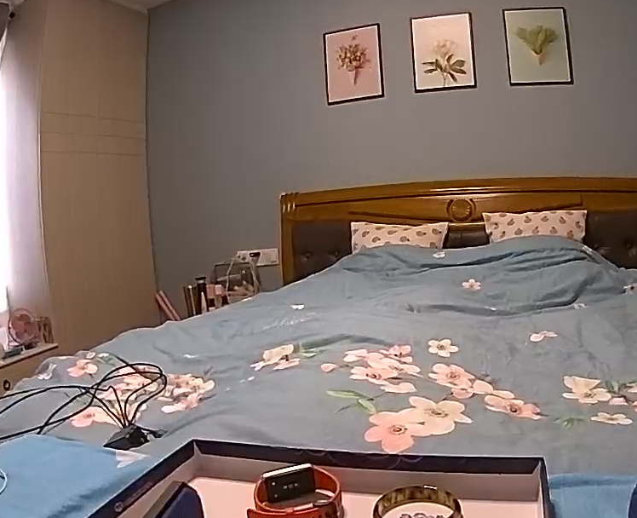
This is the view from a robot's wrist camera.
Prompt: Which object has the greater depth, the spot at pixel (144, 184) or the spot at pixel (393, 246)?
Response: the spot at pixel (144, 184)

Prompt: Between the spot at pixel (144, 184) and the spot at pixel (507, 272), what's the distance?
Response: approximately 2.21 m

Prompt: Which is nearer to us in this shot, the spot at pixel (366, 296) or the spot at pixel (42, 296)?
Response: the spot at pixel (366, 296)

